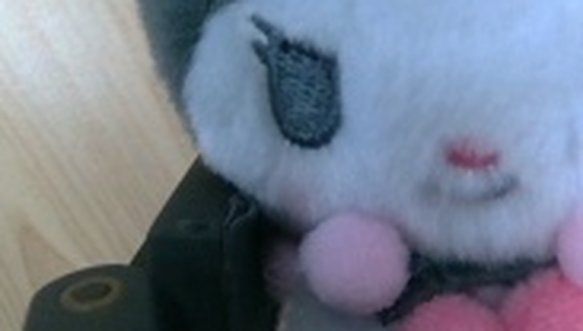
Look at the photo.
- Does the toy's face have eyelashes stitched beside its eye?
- Yes, there are dark eyelashes stitched at the upper corner of the eye.
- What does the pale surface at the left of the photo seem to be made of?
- Light wood, or a wood-look material
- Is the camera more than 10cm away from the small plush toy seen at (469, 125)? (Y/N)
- N
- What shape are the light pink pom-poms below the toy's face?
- They are round, like little balls.
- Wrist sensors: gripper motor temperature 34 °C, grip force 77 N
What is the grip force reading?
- 77 N
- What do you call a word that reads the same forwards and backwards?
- A palindrome
